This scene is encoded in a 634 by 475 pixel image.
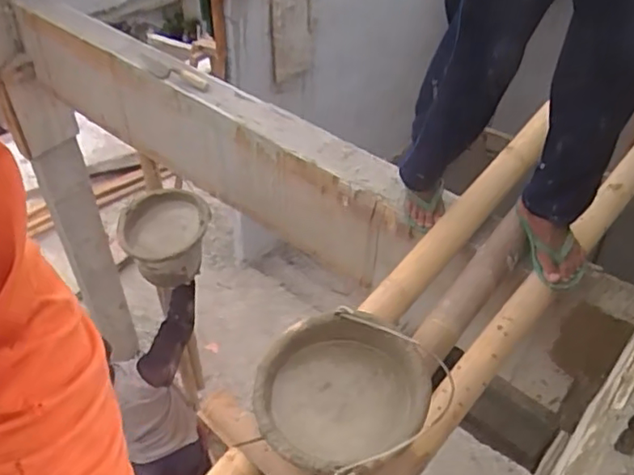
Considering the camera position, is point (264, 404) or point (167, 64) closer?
point (264, 404)

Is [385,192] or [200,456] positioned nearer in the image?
[385,192]

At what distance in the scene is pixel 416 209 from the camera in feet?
4.877

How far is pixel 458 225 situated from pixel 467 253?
0.093 m

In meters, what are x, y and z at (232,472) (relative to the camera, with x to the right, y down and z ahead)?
(-0.154, 0.428, 1.097)

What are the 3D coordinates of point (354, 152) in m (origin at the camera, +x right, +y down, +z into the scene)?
(0.103, -0.234, 1.652)

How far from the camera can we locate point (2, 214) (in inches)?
10.62

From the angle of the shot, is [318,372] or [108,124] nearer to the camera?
[318,372]

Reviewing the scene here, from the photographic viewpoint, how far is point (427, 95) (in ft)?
4.007

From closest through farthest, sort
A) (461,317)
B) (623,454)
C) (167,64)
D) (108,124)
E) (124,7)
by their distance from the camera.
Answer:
(623,454) → (461,317) → (167,64) → (108,124) → (124,7)

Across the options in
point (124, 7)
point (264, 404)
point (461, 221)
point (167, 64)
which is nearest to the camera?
point (264, 404)

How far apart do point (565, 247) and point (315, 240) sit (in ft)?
2.537

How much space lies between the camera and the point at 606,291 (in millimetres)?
1323

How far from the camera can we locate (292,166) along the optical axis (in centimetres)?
166.8

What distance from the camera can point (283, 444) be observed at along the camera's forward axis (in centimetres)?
94.7

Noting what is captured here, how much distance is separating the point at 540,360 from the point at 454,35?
2.723 feet

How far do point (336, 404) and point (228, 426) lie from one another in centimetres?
23.1

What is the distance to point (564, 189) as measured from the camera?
1.229 meters

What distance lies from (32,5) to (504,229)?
5.993 feet

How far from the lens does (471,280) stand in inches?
53.44

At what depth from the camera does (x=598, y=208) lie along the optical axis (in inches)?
53.85

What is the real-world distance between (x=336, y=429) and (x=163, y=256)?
887 mm

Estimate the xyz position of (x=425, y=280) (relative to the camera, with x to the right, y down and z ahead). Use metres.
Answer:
(0.251, 0.100, 1.391)
